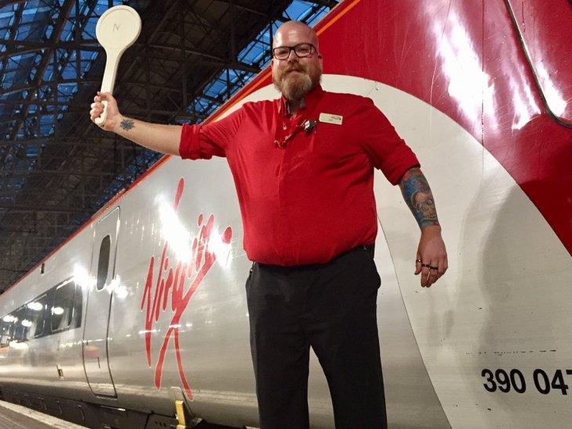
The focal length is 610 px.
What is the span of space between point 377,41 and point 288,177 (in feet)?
2.59

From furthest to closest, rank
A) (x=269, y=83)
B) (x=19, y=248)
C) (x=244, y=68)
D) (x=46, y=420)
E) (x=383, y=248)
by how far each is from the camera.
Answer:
(x=19, y=248)
(x=244, y=68)
(x=46, y=420)
(x=269, y=83)
(x=383, y=248)

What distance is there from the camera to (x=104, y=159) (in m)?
20.3

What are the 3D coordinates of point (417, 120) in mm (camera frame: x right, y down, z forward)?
(396, -282, 1829)

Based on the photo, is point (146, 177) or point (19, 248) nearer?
point (146, 177)

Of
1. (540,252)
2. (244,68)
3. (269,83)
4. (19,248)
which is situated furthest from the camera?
(19,248)

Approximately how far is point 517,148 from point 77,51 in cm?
1215

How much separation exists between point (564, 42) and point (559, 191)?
352mm

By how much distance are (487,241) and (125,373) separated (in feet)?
10.5

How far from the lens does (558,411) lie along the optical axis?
137cm

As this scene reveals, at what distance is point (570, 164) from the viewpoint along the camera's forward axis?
1359 millimetres

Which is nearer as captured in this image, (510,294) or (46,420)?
(510,294)

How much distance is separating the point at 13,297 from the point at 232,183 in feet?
27.1

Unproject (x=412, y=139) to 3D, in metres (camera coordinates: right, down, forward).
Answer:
(0.38, -0.23, 1.83)

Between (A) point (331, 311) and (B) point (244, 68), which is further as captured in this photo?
(B) point (244, 68)

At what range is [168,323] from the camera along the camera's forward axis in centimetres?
343

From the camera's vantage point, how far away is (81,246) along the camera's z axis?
5.62m

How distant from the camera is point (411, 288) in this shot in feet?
5.89

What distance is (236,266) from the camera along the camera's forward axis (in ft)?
9.06

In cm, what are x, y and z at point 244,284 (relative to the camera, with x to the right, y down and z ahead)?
(-18, 31, 269)

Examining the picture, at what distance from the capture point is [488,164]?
157cm

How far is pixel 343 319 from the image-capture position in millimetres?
1400

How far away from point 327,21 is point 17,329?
7.91m
